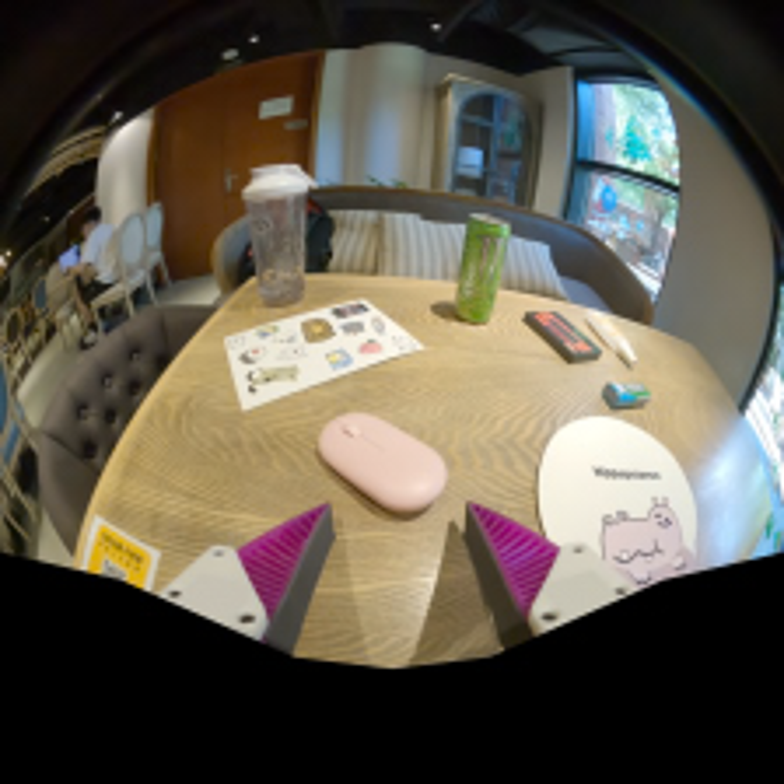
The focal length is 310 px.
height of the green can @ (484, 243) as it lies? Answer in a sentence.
In this pose, the height of the green can @ (484, 243) is 14.1 centimetres.

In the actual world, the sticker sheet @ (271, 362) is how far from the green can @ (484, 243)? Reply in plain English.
Straight-line distance, the sticker sheet @ (271, 362) to the green can @ (484, 243): 29.3 centimetres.

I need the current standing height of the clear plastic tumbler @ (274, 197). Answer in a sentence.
The clear plastic tumbler @ (274, 197) rises 19.9 centimetres from the tabletop.

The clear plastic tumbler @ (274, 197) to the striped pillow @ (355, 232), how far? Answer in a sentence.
Between the clear plastic tumbler @ (274, 197) and the striped pillow @ (355, 232), the distance is 96.4 centimetres.

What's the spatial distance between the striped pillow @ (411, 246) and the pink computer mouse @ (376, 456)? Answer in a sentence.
The straight-line distance between the striped pillow @ (411, 246) and the pink computer mouse @ (376, 456) is 102.7 centimetres.

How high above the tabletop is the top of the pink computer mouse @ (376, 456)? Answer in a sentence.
The top of the pink computer mouse @ (376, 456) is 2.0 centimetres above the tabletop.

